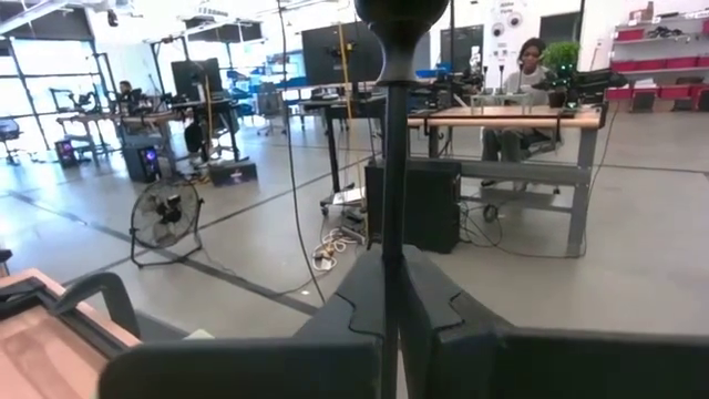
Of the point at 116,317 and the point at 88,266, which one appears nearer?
the point at 116,317

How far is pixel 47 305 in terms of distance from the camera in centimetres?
55.6

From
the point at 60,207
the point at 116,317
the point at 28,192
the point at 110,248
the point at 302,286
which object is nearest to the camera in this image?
the point at 116,317

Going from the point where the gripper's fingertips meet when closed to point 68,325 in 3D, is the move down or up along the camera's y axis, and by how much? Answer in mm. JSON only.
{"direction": "down", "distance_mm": 159}

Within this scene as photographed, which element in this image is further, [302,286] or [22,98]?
[22,98]

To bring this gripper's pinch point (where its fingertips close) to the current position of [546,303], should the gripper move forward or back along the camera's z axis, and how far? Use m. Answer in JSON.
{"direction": "forward", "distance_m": 1.661}

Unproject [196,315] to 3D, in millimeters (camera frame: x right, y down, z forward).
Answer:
(-815, 601, 1886)

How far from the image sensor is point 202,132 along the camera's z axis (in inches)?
166.53

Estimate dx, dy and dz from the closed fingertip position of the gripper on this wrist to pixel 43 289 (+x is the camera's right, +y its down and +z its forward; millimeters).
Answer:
(-519, 128, 479)

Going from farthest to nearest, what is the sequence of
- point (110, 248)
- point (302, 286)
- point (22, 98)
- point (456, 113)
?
point (22, 98) > point (110, 248) > point (456, 113) > point (302, 286)

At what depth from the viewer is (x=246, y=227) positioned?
9.585 feet

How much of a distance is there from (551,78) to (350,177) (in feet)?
6.420

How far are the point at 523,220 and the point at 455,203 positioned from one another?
0.778 meters

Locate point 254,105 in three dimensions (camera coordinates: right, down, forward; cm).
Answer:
(-146.7, -144.6, 543.2)

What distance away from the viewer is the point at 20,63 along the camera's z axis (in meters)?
4.749

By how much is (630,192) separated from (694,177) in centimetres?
72.0

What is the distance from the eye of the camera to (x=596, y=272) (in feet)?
6.493

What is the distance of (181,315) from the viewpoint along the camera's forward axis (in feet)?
6.214

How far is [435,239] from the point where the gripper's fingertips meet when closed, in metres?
2.239

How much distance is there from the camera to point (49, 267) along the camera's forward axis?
248.4 cm

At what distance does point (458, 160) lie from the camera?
2276mm

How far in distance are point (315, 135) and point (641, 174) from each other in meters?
4.233

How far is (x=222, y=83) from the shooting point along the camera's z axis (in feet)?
13.790

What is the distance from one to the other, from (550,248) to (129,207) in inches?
145.44

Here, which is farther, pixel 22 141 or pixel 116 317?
pixel 22 141

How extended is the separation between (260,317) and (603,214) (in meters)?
2.495

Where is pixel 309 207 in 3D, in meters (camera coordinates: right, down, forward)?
(-0.371, 0.057, 3.223)
